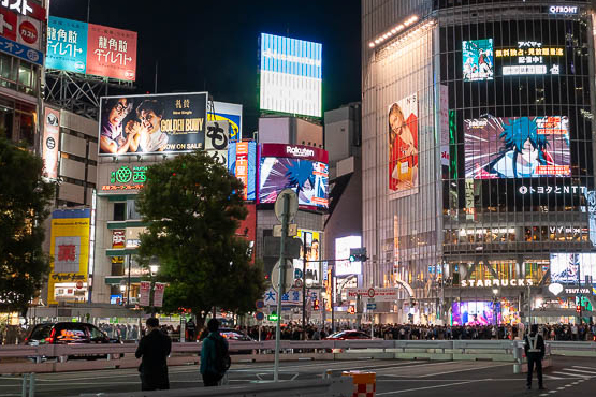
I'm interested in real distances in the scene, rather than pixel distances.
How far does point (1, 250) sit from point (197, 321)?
46.6ft

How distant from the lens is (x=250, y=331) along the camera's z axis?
5829 cm

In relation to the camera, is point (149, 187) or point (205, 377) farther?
point (149, 187)

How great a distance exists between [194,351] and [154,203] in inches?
505

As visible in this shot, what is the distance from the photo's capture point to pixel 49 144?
80339 mm

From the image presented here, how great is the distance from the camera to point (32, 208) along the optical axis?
3559cm

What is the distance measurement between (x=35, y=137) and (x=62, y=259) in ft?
54.9

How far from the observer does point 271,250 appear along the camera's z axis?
13325mm

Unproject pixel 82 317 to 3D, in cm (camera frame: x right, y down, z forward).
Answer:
(-1586, 872, 5797)

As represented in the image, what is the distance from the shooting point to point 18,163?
113 ft

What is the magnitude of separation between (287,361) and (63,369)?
36.1 ft

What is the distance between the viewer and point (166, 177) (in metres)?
44.0

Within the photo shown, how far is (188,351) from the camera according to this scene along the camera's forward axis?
104ft

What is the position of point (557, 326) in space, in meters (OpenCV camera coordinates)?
(19.22, 9.49, 57.10)

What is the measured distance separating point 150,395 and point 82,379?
48.9 feet

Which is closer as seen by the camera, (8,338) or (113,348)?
(113,348)

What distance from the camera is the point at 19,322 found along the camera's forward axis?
54930mm

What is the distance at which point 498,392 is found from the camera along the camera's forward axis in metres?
19.3

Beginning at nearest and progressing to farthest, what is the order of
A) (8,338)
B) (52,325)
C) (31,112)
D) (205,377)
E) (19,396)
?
(205,377) < (19,396) < (52,325) < (8,338) < (31,112)

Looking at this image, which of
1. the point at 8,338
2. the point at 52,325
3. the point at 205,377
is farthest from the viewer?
the point at 8,338

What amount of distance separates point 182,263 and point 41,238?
8577 mm

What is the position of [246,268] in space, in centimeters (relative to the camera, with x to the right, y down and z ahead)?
(-293, 401, 4462)

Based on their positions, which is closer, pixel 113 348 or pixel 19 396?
pixel 19 396
